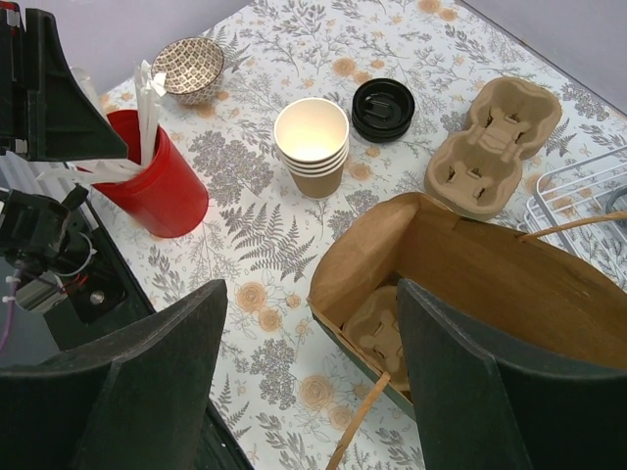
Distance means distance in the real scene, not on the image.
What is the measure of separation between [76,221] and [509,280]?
0.588m

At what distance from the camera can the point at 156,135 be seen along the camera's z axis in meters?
0.448

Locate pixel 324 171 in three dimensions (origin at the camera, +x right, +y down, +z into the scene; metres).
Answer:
(0.013, -0.081, 0.461)

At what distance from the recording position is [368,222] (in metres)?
0.258

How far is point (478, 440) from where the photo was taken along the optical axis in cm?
7.6

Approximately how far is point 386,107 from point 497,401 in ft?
1.821

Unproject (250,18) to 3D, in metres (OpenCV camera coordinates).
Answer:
(-0.118, -0.410, 0.707)

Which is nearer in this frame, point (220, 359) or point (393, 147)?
point (220, 359)

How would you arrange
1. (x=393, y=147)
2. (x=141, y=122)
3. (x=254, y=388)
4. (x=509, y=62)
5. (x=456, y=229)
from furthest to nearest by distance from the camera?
(x=509, y=62), (x=393, y=147), (x=254, y=388), (x=141, y=122), (x=456, y=229)

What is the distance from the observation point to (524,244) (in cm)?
24.2

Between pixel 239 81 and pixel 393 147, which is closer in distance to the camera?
pixel 393 147

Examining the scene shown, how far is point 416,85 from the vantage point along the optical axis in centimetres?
61.6

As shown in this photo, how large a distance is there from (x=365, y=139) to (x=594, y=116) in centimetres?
34.1

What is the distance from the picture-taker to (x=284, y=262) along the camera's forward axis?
52.8cm

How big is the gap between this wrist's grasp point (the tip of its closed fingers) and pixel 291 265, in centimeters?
37.8

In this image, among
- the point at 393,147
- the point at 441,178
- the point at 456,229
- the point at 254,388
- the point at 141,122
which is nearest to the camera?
the point at 456,229

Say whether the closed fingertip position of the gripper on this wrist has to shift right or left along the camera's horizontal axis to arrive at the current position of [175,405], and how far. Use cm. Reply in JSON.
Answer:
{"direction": "left", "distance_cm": 3.4}

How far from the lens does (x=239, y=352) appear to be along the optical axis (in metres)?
0.490

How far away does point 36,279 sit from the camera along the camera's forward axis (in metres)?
0.538

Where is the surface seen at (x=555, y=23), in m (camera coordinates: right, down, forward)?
(0.372, -0.332, 0.584)

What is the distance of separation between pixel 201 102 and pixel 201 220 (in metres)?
0.221

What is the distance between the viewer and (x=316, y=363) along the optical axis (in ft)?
1.565

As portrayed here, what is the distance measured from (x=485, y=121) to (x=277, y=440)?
0.499 meters

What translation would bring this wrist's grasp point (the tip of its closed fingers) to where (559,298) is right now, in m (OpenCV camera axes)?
(0.173, 0.022, 0.116)

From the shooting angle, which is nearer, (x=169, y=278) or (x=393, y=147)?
(x=169, y=278)

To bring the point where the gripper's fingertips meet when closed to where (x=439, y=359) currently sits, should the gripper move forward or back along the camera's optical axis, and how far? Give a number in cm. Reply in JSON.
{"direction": "back", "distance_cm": 5.1}

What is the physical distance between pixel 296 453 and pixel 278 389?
7.4cm
